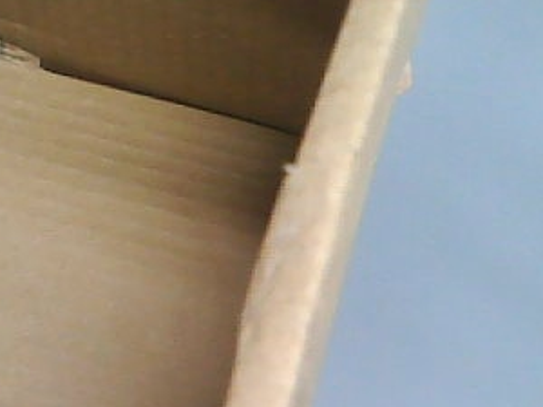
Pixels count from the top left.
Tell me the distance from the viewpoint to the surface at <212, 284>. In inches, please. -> 12.4 in
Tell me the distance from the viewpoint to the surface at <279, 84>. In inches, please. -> 12.7 in
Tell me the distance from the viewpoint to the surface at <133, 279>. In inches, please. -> 12.0 in
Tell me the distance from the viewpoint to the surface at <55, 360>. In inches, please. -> 11.4 in
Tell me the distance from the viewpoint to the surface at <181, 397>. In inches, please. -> 11.7 in
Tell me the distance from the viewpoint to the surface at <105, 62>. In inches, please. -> 13.5 in
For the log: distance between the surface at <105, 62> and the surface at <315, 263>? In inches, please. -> 10.0 in
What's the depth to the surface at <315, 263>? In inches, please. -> 4.2 in
